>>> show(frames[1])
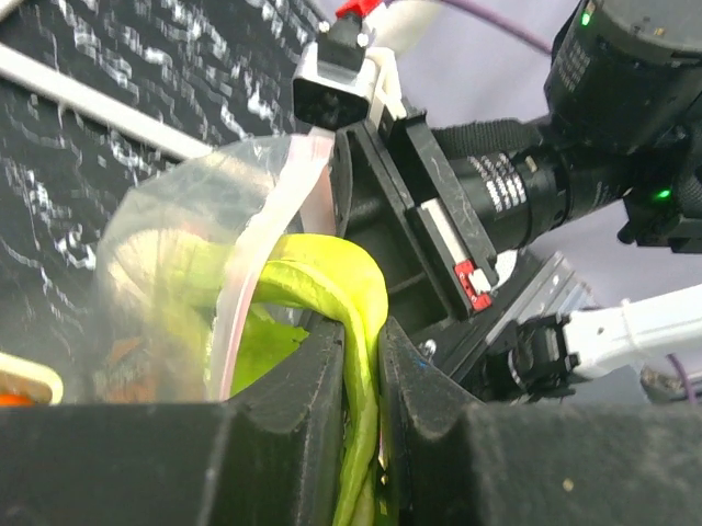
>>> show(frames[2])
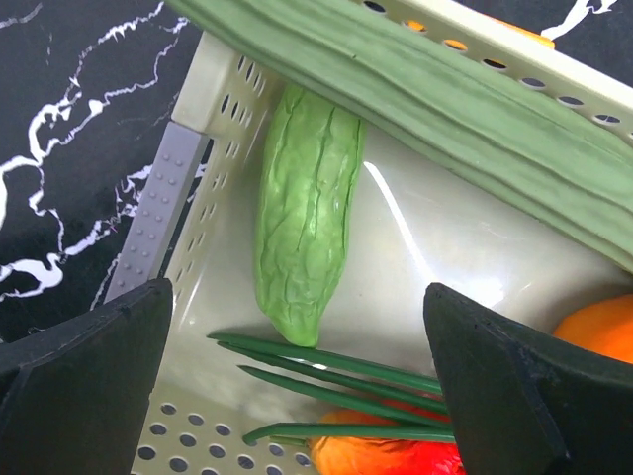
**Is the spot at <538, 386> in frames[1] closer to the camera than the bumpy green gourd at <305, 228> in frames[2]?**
no

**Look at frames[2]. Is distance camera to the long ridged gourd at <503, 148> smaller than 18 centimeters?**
yes

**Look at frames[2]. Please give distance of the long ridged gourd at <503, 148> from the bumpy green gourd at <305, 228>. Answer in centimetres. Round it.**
8 centimeters

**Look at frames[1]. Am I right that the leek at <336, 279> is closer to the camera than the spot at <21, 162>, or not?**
yes

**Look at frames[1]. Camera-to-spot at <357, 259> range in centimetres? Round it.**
13 centimeters

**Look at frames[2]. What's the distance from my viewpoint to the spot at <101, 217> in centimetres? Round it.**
22 centimeters

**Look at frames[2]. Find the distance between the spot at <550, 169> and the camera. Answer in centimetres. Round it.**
14 centimeters

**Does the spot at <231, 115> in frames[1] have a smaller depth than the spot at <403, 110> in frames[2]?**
no

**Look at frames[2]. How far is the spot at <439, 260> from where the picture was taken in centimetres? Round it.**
22 centimeters

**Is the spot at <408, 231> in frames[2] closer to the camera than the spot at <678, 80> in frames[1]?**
no

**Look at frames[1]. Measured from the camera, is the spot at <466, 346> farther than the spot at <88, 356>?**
yes

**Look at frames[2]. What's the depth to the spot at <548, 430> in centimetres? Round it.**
8 centimeters

